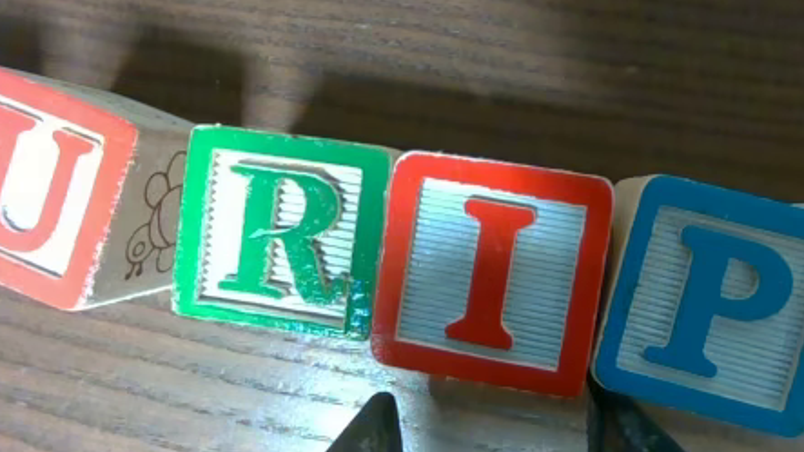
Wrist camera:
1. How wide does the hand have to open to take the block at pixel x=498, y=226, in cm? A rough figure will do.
Approximately 3 centimeters
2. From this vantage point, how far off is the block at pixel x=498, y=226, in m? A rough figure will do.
Approximately 0.08 meters
